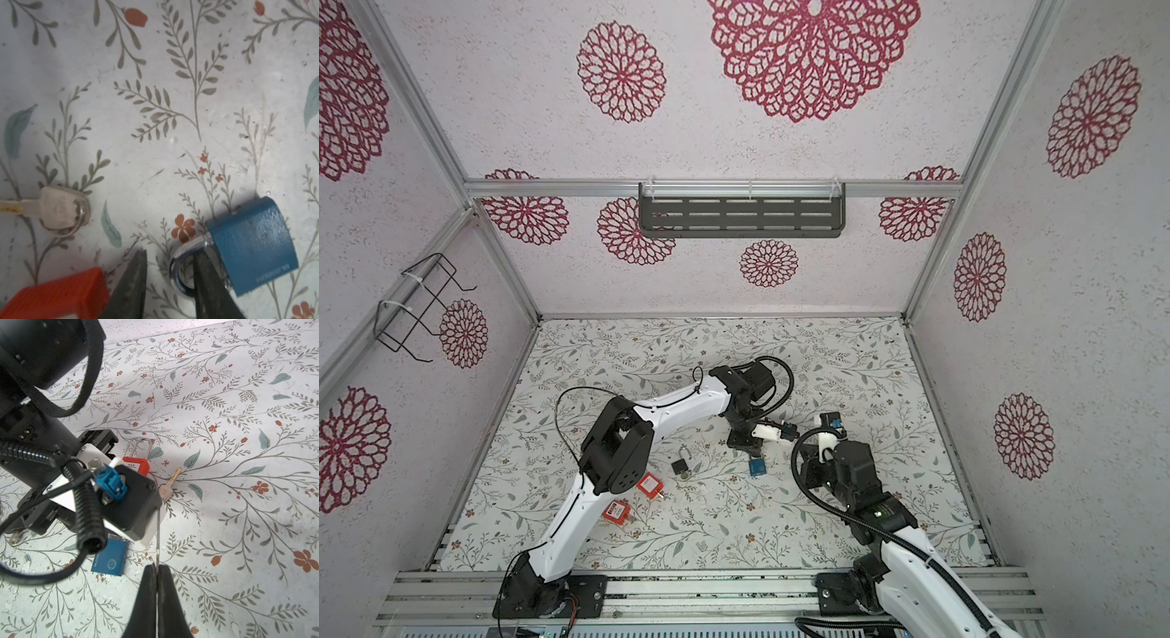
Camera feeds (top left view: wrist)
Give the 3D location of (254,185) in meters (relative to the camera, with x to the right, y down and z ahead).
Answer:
(0.052, 0.013, 0.094)

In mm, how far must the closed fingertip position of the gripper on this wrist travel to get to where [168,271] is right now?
10

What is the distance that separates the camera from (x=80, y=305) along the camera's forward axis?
0.266 feet

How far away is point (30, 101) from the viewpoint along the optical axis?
91 millimetres

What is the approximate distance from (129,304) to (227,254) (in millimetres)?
48

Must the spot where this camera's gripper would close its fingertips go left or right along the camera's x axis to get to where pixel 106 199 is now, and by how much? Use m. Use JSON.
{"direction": "left", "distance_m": 0.032}

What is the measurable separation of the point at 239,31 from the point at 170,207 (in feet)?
0.299

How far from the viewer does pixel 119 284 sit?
2.81 inches

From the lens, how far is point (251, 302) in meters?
0.101

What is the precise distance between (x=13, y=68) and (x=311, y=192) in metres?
0.165

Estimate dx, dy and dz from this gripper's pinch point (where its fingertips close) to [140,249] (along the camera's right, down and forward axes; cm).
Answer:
(-1.5, -0.4, 0.4)

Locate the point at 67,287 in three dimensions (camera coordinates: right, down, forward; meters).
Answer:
(-0.044, 0.058, 0.090)

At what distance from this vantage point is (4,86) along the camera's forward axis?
90mm

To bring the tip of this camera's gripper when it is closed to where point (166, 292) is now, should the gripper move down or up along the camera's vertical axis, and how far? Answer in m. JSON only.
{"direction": "down", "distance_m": 0.020}

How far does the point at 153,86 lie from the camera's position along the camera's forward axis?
0.089m

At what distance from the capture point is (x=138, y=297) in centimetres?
7.7

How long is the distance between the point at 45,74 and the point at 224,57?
8.8 cm

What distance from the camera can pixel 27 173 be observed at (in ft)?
0.311

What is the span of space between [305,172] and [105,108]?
0.366 ft

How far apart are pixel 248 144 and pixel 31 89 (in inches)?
4.38

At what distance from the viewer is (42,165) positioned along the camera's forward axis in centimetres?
9.4

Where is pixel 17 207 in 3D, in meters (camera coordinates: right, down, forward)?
(-0.068, 0.022, 0.091)
